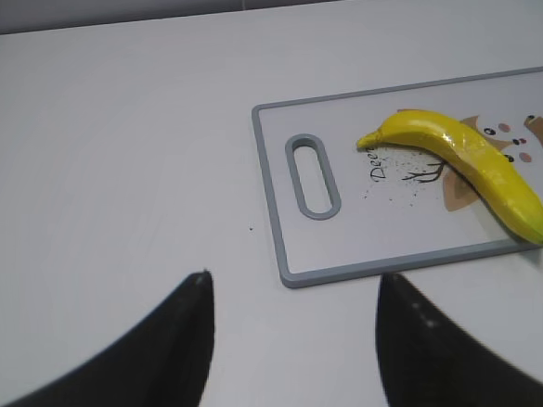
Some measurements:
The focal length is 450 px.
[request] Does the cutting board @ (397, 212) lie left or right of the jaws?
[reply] right
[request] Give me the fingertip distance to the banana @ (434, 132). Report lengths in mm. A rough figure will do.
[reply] 356 millimetres
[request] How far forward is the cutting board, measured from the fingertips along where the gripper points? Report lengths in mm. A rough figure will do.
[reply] 278 millimetres
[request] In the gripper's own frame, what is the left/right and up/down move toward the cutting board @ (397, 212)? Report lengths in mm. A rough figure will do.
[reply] right: 96 millimetres, down: 95 millimetres
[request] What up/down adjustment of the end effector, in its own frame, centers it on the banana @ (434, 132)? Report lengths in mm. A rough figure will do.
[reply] down: 32 millimetres
